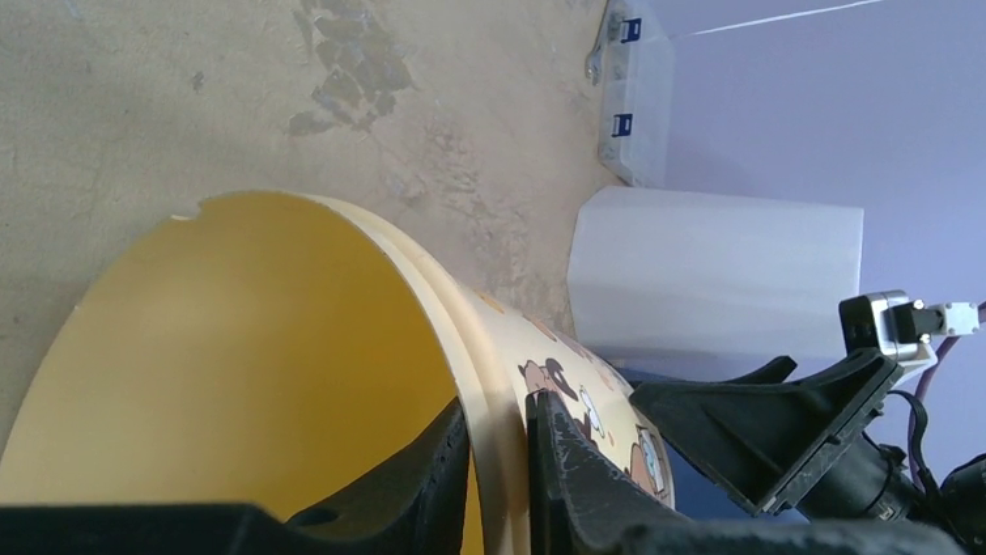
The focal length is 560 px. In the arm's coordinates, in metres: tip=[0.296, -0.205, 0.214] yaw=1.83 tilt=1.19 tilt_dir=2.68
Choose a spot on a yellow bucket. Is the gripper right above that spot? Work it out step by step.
Yellow bucket: at (276, 339)
Going straight down, the gripper lands at: (190, 356)
Gap right in the picture ≈ 0.017 m
Gap up in the picture ≈ 0.008 m
Picture right, in the arm's axes = (cos(yaw), sin(yaw)) = (cos(1.83), sin(1.83)) = (-0.256, 0.967)
Picture up, in the arm's axes = (-sin(yaw), cos(yaw)) = (-0.967, -0.256)
Move = gap right × picture right + gap up × picture up = 0.017 × (-0.256, 0.967) + 0.008 × (-0.967, -0.256) = (-0.012, 0.014) m
Target = tip + move = (0.296, -0.205) + (-0.012, 0.014) = (0.284, -0.191) m
Length of the move = √((-0.012)² + 0.014²) = 0.018 m
Lined up (within 0.02 m)? 0.018 < 0.02, so yes
